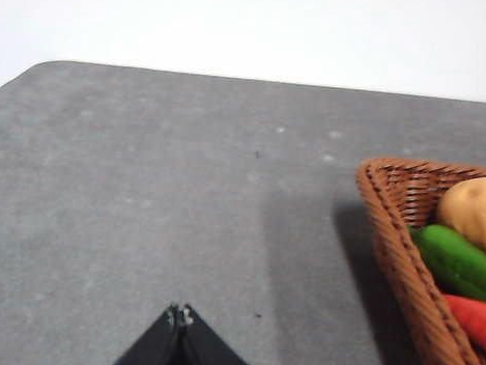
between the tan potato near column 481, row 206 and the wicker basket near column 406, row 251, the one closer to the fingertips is the wicker basket.
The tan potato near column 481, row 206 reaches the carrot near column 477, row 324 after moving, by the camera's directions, 3.5 cm left, 7.0 cm down and 5.2 cm back.
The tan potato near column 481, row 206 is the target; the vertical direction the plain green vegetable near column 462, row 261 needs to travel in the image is up.
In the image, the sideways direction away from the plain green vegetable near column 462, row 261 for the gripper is left.
